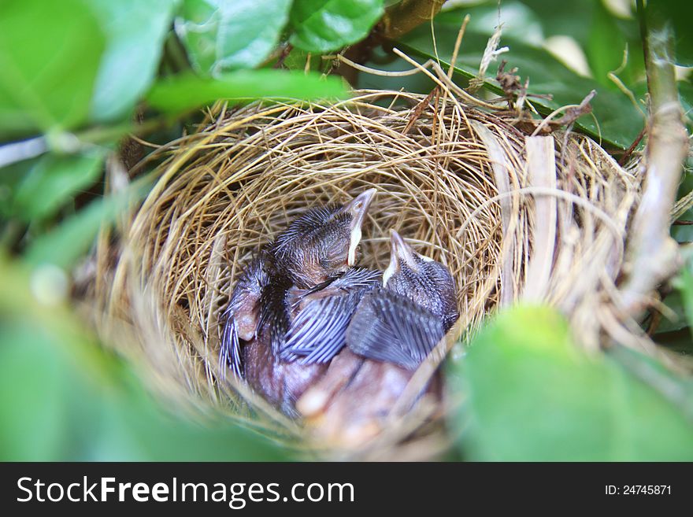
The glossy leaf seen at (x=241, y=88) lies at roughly 17.2 cm from the camera.
